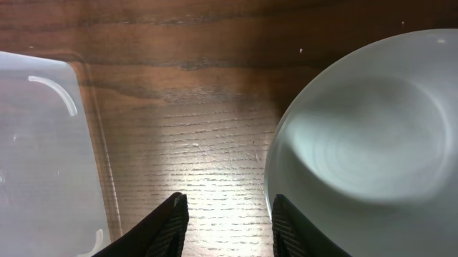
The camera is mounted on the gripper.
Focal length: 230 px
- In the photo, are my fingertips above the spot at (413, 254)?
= yes
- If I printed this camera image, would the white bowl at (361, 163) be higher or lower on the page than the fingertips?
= higher
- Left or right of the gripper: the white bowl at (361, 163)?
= right
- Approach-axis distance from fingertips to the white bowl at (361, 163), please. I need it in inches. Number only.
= 1.9
